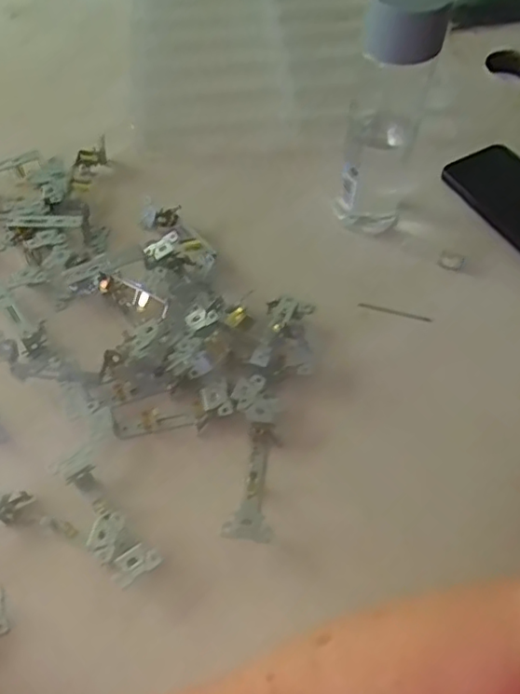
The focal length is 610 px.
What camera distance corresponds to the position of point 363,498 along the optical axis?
1.391ft

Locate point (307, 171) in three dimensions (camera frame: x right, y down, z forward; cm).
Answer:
(4.3, -15.9, 56.3)

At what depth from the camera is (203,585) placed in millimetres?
385

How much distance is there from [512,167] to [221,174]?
0.948 ft

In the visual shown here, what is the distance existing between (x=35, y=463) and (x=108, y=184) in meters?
0.304

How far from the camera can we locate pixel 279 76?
2.230 feet

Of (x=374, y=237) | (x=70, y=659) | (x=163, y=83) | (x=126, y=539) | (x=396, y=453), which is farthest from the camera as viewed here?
(x=163, y=83)

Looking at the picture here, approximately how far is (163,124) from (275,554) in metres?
0.462

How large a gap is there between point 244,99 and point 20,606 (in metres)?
0.530

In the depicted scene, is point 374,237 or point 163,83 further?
point 163,83

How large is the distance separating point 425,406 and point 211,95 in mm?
409

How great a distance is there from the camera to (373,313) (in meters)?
0.521

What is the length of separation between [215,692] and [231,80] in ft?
1.950

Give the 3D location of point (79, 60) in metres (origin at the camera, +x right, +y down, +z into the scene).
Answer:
(-0.216, -0.342, 0.733)

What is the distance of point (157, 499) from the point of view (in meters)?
0.423

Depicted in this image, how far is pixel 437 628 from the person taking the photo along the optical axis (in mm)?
315

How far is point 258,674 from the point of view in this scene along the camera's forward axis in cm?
32.1

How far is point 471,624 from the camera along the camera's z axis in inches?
12.34

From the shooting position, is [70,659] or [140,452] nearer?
[70,659]

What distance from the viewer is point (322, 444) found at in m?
0.451

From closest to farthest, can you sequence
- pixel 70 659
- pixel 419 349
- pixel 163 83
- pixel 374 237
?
pixel 70 659, pixel 419 349, pixel 374 237, pixel 163 83

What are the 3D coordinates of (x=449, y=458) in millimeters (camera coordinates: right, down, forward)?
(138, 82, 445)

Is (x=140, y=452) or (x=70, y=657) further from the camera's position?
(x=140, y=452)
